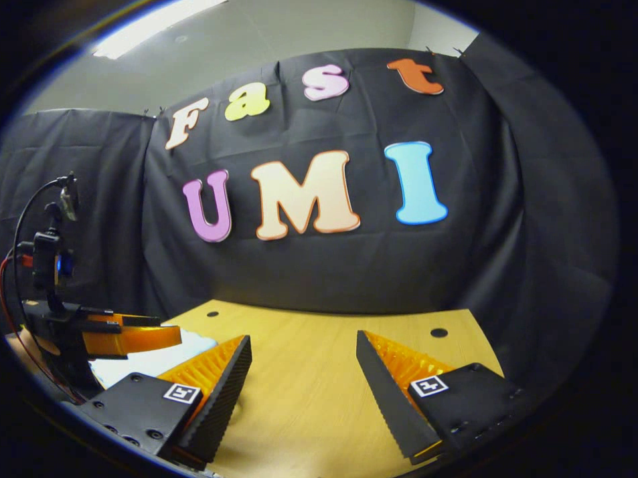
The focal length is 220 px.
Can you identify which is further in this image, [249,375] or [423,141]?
[423,141]

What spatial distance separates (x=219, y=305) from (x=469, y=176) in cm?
120.8

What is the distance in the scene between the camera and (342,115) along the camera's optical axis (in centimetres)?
69.6

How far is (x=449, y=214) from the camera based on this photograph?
0.643 meters

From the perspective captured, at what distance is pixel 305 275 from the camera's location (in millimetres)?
772

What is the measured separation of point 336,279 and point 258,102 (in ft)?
3.026

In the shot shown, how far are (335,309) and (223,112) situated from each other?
44.35 inches

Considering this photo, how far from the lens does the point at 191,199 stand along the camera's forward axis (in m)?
0.825

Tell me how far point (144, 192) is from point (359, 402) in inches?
58.09

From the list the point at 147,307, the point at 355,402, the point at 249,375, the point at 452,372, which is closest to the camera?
the point at 452,372

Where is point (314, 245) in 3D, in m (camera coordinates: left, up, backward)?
(0.014, -0.024, -0.752)

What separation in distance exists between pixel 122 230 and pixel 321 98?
49.68 inches

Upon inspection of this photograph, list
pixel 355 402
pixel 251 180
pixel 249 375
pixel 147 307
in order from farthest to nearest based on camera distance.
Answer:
pixel 147 307
pixel 251 180
pixel 249 375
pixel 355 402

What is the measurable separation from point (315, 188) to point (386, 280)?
0.438 metres

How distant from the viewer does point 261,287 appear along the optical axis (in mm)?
823

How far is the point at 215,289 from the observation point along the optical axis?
2.983 ft

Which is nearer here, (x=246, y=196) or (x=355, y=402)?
(x=355, y=402)

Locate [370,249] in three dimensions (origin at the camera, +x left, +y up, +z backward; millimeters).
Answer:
(-176, -40, -712)

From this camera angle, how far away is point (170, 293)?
37.75 inches

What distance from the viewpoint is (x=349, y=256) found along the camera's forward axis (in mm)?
731

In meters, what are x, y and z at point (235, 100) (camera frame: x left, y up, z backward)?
(0.380, 0.770, -0.775)

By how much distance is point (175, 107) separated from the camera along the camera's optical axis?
86.5 centimetres

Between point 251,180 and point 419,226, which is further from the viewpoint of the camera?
point 251,180
